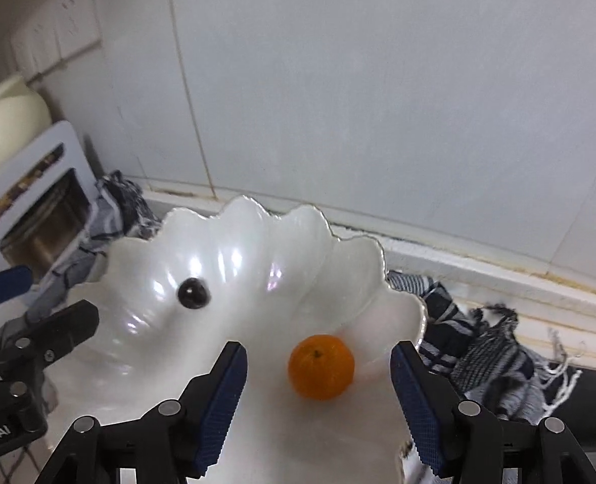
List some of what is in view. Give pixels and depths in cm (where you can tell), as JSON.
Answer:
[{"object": "cream teapot", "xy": [1, 133]}, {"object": "tiled wall", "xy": [415, 93], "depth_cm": 17.7}, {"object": "white toaster", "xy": [31, 199]}, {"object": "fringed checked cloth", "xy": [491, 345], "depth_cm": 19.2}, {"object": "small orange fruit", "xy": [322, 367], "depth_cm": 19.1}, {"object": "white scalloped bowl", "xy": [233, 451], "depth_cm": 18.2}]

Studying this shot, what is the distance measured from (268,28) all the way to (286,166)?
0.394ft

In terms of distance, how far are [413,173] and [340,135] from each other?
61mm

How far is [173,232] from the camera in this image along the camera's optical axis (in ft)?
0.883

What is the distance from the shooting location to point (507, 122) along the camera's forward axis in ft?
0.522

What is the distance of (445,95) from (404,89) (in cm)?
2.8

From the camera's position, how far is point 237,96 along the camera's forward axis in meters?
0.230

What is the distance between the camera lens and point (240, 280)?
277mm

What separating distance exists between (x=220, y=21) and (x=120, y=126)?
0.621 ft

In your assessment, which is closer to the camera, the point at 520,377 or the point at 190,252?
the point at 520,377

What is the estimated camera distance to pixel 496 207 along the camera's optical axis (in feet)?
0.673

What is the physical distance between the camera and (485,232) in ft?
0.735

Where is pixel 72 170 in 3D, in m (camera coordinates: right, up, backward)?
(-0.287, 0.096, -0.311)

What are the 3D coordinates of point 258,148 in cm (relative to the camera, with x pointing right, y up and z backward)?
(-3.5, 8.1, -26.0)

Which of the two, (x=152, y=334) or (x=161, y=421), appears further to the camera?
(x=152, y=334)

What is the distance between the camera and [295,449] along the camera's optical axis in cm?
17.9

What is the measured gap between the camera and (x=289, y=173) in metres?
0.268

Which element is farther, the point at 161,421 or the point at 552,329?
the point at 552,329
